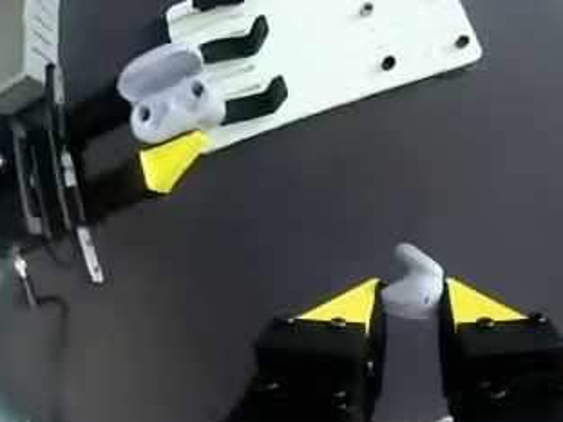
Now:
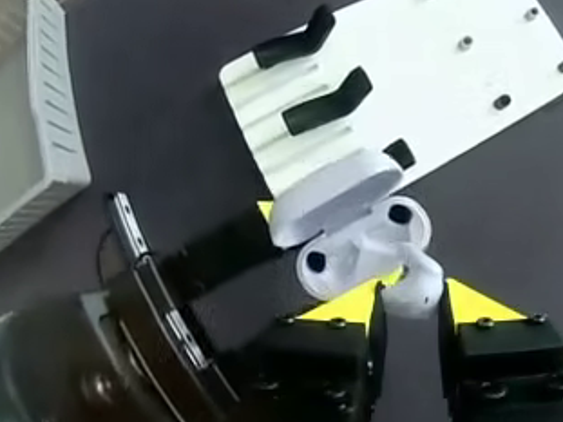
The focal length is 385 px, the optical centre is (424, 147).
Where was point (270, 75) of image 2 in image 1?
[204, 16]
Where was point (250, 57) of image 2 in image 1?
[190, 0]
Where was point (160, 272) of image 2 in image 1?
[64, 117]
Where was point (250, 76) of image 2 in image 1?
[189, 16]
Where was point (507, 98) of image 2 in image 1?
[393, 60]
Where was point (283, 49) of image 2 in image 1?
out of view
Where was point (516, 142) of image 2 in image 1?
[397, 101]
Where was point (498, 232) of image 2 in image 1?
[363, 178]
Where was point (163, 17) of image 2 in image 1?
out of view
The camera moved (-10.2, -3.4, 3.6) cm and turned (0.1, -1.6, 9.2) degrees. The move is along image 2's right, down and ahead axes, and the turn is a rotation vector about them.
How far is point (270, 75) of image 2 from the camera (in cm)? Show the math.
Same point in image 1: (204, 16)
Lens distortion: too large to triangulate
Estimated depth: about 29.0 cm
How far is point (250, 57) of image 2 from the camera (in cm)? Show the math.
Same point in image 1: (190, 0)
Lens distortion: too large to triangulate
Estimated depth: about 28.9 cm
